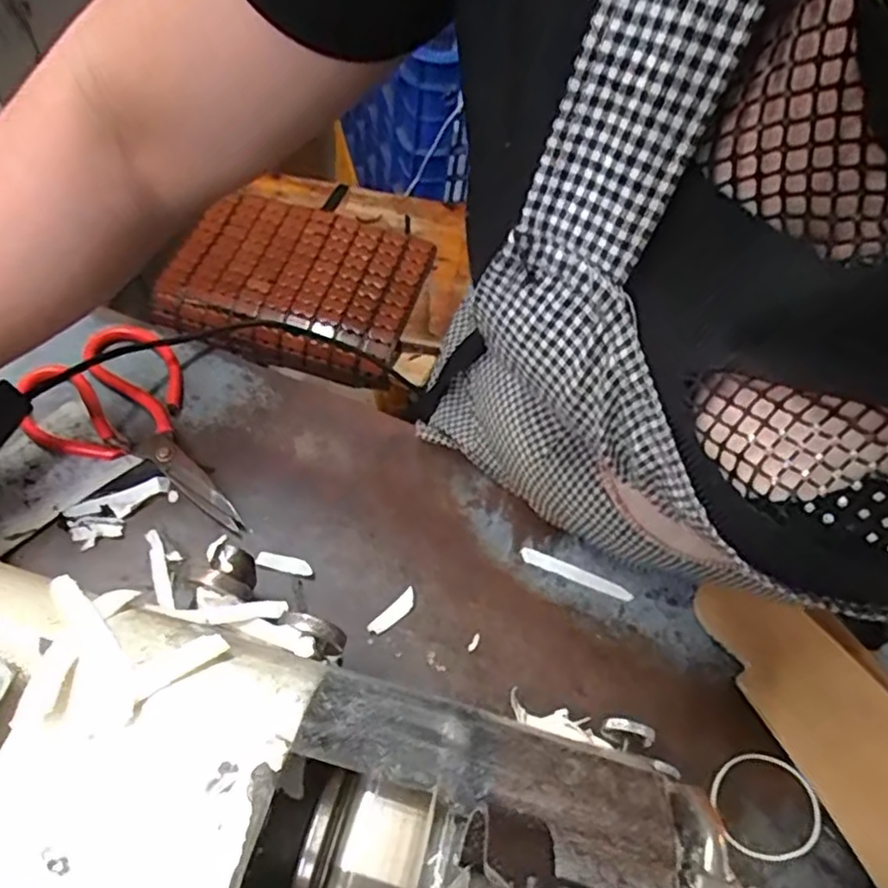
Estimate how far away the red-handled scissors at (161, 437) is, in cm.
42.7
